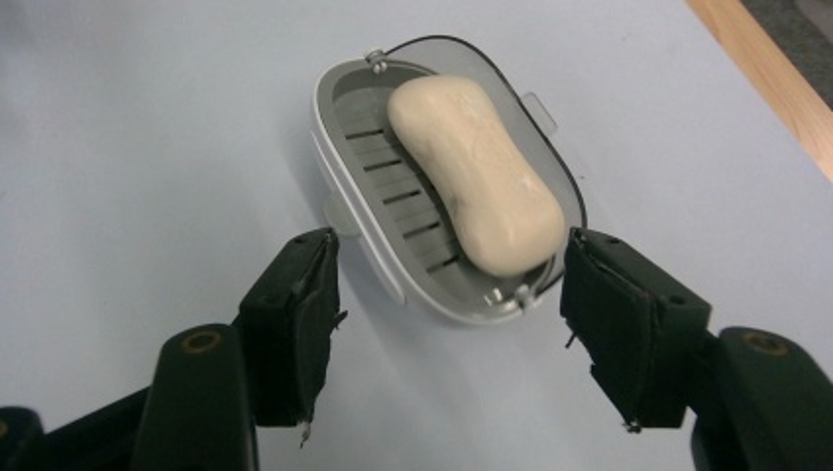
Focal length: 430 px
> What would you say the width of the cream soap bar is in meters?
0.037 m
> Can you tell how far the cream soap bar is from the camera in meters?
0.163 m
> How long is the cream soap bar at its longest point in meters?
0.091 m
